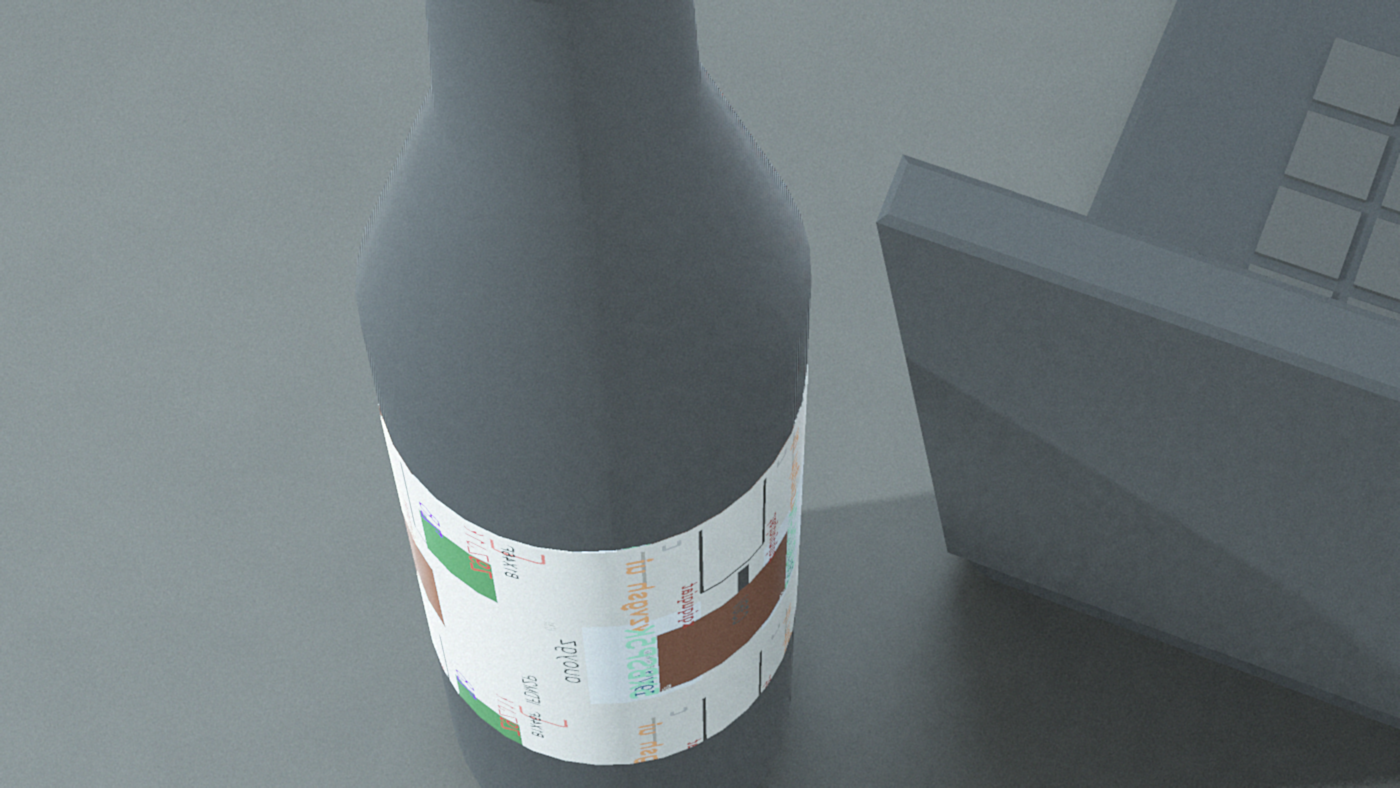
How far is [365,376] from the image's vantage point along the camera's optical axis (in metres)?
0.504

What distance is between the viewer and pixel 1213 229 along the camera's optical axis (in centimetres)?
50.4

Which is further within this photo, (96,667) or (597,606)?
(96,667)

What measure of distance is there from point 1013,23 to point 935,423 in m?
0.193

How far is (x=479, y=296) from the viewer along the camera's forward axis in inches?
12.68

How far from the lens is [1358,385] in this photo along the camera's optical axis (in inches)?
10.68

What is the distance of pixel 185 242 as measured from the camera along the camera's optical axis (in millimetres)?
519

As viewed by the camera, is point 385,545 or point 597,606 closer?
point 597,606

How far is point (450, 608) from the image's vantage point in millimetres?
394

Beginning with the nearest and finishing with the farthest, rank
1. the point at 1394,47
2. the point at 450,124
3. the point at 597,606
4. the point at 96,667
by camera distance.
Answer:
the point at 450,124, the point at 597,606, the point at 96,667, the point at 1394,47

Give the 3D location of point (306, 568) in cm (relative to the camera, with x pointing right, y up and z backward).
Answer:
(-7.1, -3.2, -48.4)

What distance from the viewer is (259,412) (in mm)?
500

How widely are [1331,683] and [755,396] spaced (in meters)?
0.157

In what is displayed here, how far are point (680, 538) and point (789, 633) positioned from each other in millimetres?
76

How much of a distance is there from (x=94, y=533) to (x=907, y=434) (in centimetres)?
15.0

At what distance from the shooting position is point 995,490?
40.1 centimetres

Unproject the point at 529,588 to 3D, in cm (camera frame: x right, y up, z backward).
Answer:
(-2.4, -2.7, -36.9)

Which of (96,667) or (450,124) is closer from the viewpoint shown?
(450,124)

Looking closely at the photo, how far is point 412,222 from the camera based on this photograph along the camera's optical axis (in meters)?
0.326

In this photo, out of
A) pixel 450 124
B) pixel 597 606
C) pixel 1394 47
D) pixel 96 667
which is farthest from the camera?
pixel 1394 47

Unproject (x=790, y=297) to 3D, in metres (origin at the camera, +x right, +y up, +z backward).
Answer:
(0.012, 0.012, -0.343)

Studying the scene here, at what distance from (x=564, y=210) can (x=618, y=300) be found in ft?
0.050

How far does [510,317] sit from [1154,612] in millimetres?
170
